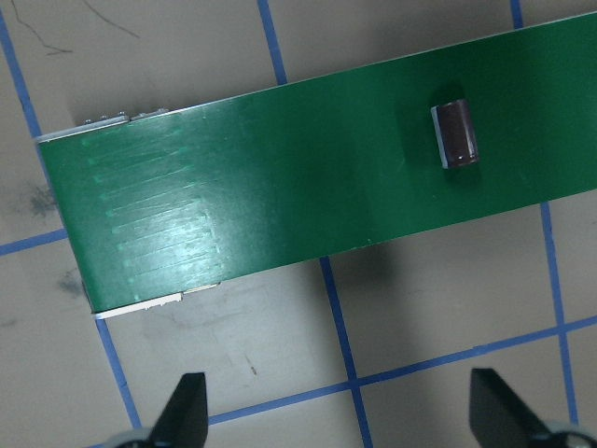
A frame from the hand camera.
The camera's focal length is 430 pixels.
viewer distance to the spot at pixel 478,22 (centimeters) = 42.7
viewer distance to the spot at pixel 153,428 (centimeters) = 11.3
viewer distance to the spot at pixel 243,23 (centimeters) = 41.2
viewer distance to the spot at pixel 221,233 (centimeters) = 37.3
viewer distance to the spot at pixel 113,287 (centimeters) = 37.3
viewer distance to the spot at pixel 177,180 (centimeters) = 36.5
